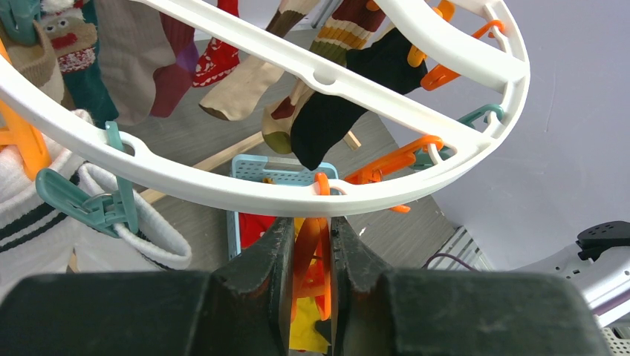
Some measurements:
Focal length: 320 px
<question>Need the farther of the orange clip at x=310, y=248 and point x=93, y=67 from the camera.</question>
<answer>That would be point x=93, y=67.</answer>
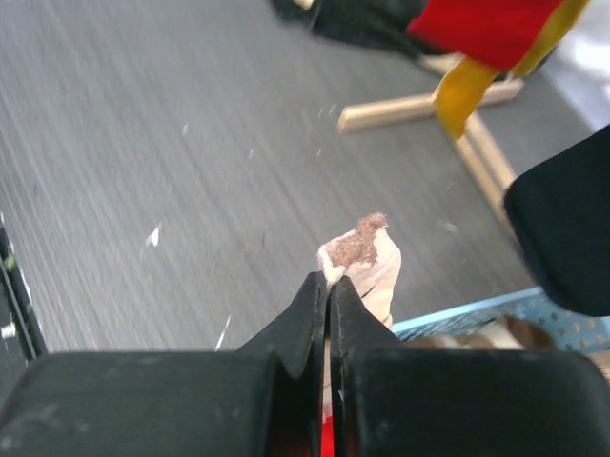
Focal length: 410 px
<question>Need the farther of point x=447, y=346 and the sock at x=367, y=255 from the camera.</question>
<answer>That would be point x=447, y=346.</answer>
